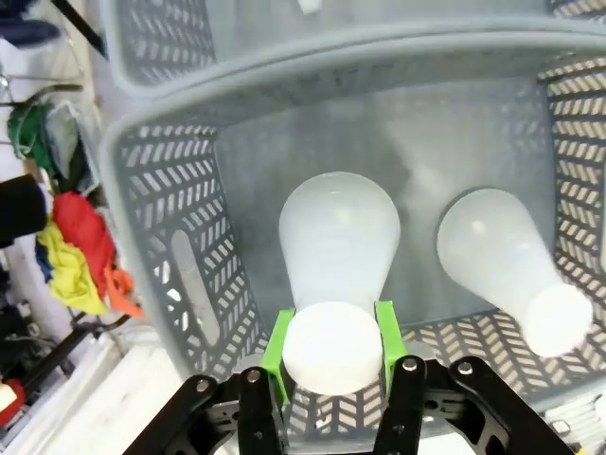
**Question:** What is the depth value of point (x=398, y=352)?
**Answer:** Roughly 0.111 metres

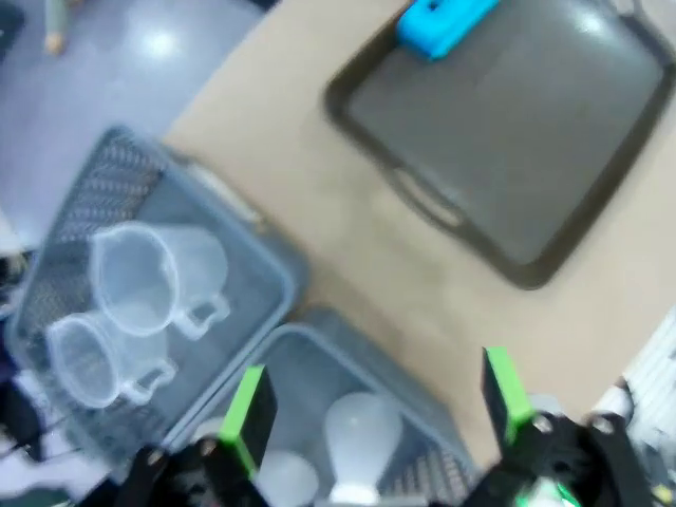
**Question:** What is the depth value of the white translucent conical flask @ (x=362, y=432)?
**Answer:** Roughly 0.343 metres

